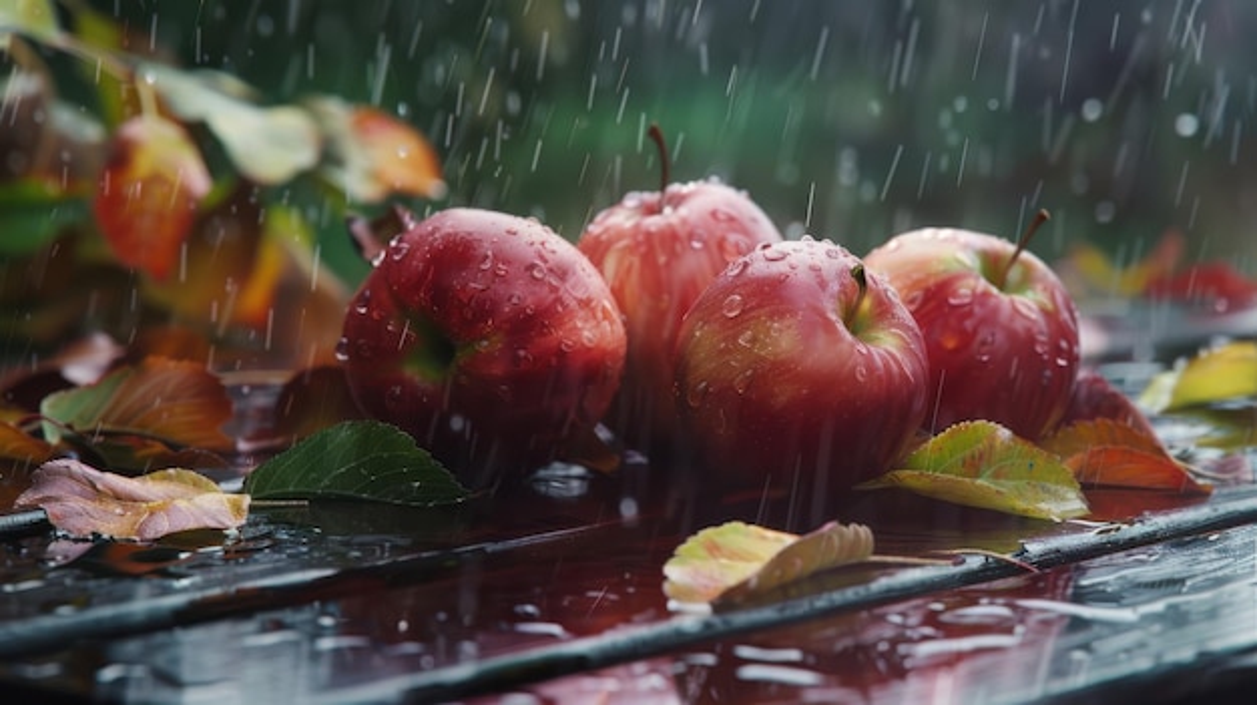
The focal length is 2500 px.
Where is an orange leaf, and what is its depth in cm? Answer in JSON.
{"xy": [131, 501], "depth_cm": 67.2}
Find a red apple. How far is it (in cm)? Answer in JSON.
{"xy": [665, 284], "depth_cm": 77.6}
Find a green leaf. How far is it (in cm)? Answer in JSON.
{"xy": [988, 473], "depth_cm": 71.5}
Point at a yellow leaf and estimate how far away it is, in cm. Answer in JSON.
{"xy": [758, 559], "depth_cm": 60.7}
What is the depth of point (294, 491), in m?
0.70
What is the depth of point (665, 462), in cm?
77.8
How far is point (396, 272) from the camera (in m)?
0.74
